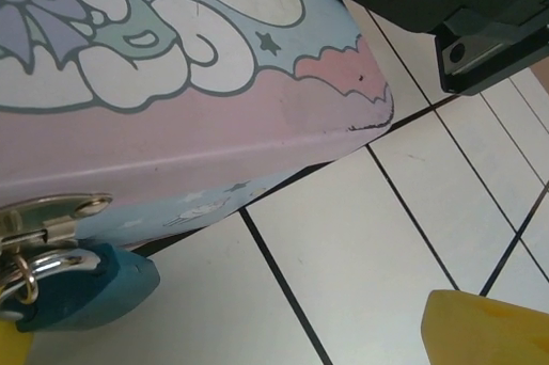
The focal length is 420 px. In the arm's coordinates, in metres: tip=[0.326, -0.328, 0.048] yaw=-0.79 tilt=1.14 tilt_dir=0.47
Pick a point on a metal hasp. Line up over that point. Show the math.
Metal hasp: at (12, 226)
Where the gripper would land: (153, 337)
Offset right in the image ≈ -0.049 m
Offset up in the image ≈ 0.000 m
Image right, in the arm's axes = (cos(yaw), sin(yaw)) = (cos(-0.79), sin(-0.79)) = (0.704, -0.710)
Image up, in the arm's axes = (-sin(yaw), cos(yaw)) = (0.710, 0.704)
Move = offset right · image right + offset up · image up = -0.049 · (0.704, -0.710) + 0.000 · (0.710, 0.704) = (-0.034, 0.035) m
Goal = tip + move = (0.326, -0.328) + (-0.034, 0.035) = (0.292, -0.293) m
Distance to move = √((-0.034)² + 0.035²) = 0.049 m
Lined up to begin with (within 0.02 m)? 0.049 ≥ 0.02, so no
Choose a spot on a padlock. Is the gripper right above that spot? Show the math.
Padlock: at (84, 288)
Where the gripper would land: (153, 337)
Offset right in the image ≈ -0.031 m
Offset up in the image ≈ 0.001 m
Image right, in the arm's axes = (cos(yaw), sin(yaw)) = (cos(-0.79), sin(-0.79)) = (0.704, -0.710)
Image up, in the arm's axes = (-sin(yaw), cos(yaw)) = (0.710, 0.704)
Move = offset right · image right + offset up · image up = -0.031 · (0.704, -0.710) + 0.001 · (0.710, 0.704) = (-0.021, 0.023) m
Goal = tip + move = (0.326, -0.328) + (-0.021, 0.023) = (0.305, -0.305) m
Distance to move = √((-0.021)² + 0.023²) = 0.031 m
Lined up (within 0.02 m)? 0.031 ≥ 0.02, so no
